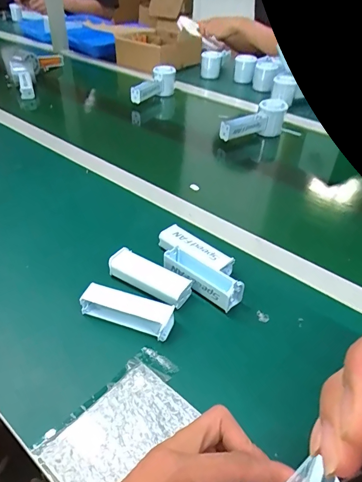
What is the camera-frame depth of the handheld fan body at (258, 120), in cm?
75.8
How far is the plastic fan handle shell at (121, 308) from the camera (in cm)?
41.0
